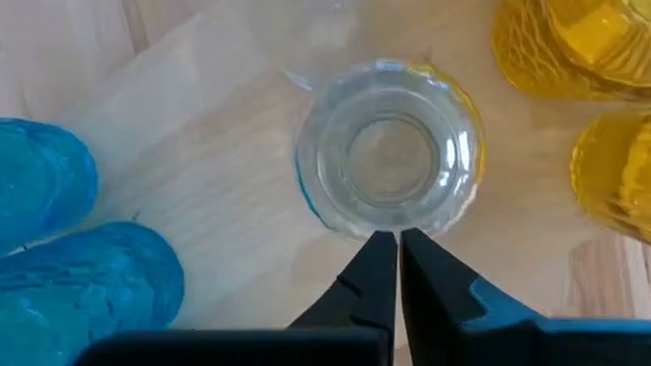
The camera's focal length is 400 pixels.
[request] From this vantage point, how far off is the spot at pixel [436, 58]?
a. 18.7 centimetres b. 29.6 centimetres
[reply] a
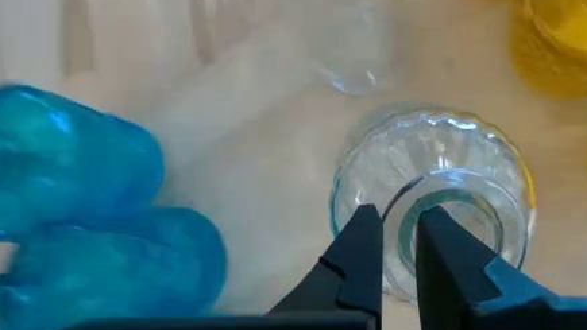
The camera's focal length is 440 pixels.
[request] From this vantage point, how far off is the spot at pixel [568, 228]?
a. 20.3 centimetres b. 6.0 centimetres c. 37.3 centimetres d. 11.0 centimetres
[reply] a
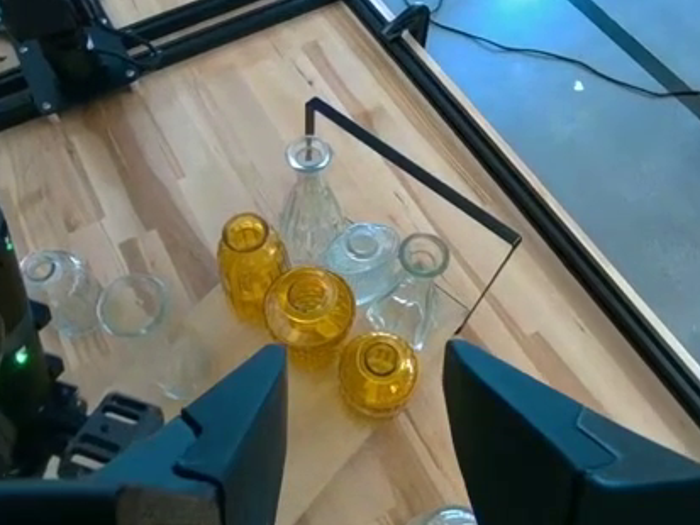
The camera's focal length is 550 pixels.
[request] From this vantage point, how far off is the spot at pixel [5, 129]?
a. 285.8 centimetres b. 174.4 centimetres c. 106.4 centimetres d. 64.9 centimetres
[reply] d
